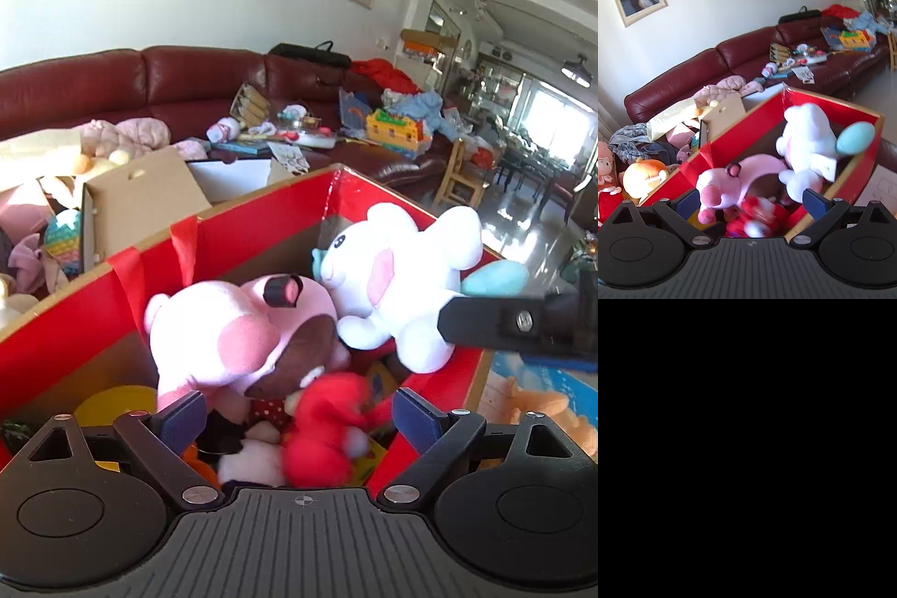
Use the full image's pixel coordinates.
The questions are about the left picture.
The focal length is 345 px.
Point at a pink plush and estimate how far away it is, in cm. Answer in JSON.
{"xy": [232, 340], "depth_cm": 22.0}
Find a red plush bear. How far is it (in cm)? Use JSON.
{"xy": [328, 433], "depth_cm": 27.0}
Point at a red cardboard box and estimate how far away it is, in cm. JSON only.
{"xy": [71, 316], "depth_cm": 21.8}
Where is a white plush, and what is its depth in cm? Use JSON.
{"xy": [402, 275], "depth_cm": 29.6}
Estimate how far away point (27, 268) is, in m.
0.500
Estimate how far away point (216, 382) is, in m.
0.254
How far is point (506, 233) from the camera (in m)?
2.643
